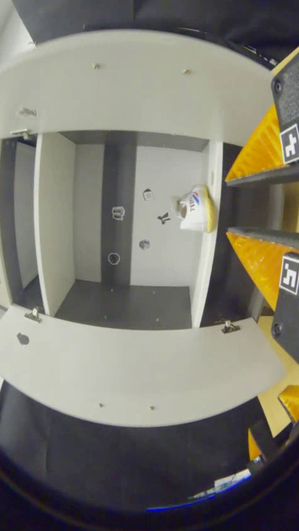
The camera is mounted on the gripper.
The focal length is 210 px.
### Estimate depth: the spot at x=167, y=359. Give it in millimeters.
423

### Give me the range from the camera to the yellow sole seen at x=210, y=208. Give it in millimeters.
385

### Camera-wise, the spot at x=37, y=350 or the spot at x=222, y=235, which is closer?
spot at x=37, y=350

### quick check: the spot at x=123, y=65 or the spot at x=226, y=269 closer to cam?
spot at x=123, y=65

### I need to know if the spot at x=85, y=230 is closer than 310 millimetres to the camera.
Nope

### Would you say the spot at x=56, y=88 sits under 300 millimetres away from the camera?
Yep

